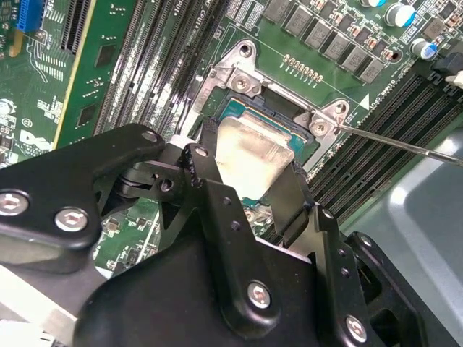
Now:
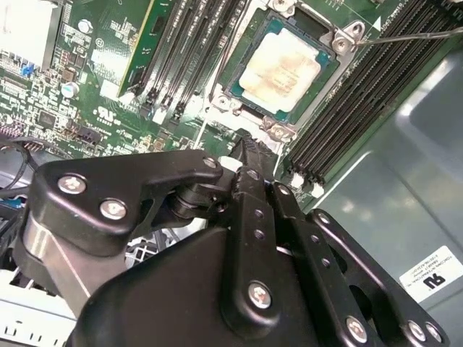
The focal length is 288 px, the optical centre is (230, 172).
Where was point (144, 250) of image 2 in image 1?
hidden
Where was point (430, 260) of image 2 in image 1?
out of view
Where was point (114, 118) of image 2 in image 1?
hidden
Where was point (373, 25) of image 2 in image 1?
[360, 104]
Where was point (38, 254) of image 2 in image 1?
out of view
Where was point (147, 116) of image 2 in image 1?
hidden
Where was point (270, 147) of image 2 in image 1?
hidden
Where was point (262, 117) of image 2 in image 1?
hidden
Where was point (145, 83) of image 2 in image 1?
hidden
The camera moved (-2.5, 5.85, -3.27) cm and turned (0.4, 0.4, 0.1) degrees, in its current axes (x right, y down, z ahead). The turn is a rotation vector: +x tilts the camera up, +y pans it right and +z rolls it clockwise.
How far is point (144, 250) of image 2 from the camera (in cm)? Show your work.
In image 1: hidden, so can't triangulate
Estimated depth ~ 27.5 cm
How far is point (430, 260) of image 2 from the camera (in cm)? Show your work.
In image 1: out of view, so can't triangulate
Estimated depth ~ 14.5 cm
